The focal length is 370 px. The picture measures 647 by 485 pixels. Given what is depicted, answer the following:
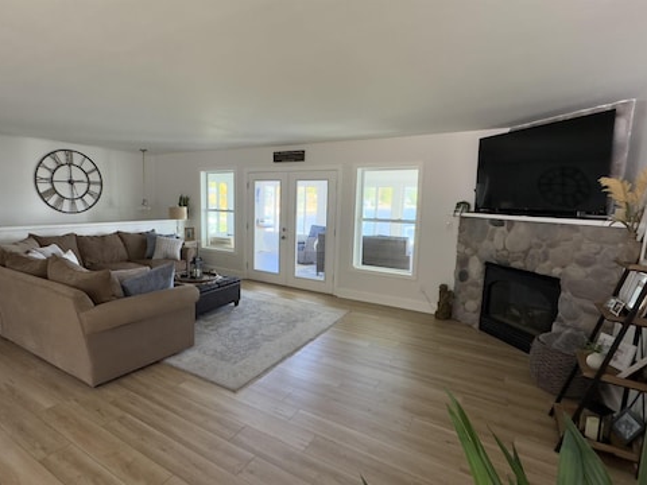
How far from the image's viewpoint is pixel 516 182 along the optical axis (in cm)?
390

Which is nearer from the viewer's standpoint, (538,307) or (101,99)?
(101,99)

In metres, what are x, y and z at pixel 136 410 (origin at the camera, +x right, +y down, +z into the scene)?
(-1.30, 1.16, 2.46)

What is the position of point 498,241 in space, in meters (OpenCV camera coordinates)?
(1.87, -0.01, 4.20)

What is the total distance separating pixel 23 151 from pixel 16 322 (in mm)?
3444

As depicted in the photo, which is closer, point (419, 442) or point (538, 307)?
point (419, 442)

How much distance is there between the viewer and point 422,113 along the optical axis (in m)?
3.60

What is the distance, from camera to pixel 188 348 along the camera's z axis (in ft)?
11.2

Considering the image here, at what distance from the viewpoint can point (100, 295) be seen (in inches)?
105

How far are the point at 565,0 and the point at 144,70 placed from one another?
2353 mm

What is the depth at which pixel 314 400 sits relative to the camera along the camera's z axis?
9.03ft

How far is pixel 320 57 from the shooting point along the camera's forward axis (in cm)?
222

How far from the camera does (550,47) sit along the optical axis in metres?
2.13

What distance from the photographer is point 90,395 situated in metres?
2.58

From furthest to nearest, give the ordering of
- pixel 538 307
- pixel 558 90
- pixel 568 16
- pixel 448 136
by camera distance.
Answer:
pixel 448 136 → pixel 538 307 → pixel 558 90 → pixel 568 16

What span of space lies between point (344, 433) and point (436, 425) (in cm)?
64

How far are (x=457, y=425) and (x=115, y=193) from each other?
7328 millimetres

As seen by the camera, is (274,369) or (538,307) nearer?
(274,369)

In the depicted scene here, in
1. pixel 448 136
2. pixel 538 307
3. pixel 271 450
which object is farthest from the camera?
pixel 448 136

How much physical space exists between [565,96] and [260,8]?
256 cm

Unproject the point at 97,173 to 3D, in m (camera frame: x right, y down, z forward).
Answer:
(-4.03, -1.23, 6.25)

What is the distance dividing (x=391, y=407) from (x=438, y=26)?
2419 mm

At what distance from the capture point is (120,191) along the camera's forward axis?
6.72 m
